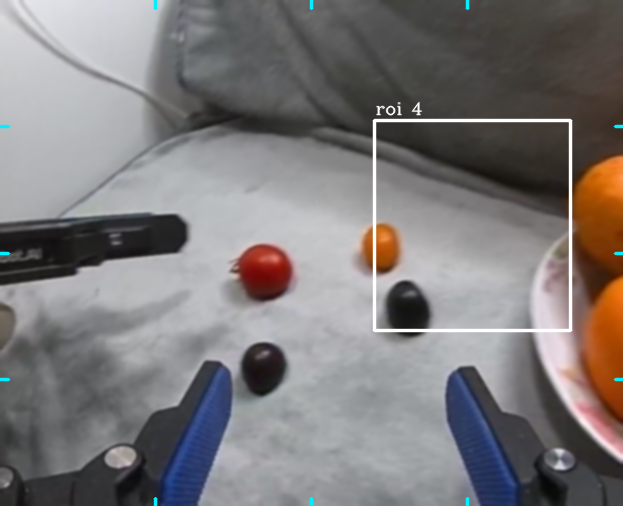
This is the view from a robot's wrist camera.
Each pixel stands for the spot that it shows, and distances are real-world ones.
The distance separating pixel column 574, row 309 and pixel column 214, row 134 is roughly thirty-nine centimetres.
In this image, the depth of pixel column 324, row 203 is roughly thirty-three centimetres.
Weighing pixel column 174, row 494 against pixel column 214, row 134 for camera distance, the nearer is pixel column 174, row 494.
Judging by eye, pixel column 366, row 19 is twenty-nine centimetres from the camera.
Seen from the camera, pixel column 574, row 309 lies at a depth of twenty centimetres.
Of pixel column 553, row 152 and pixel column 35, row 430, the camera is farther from pixel column 553, row 152.
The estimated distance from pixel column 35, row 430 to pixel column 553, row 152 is thirty-seven centimetres.
